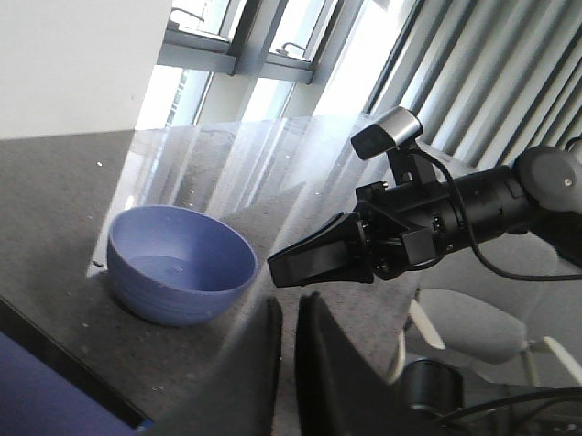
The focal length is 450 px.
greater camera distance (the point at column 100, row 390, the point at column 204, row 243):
the point at column 204, row 243
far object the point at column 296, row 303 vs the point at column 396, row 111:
the point at column 296, row 303
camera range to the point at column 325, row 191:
94 cm
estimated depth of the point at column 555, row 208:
35 cm
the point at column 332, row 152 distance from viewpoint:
125 cm
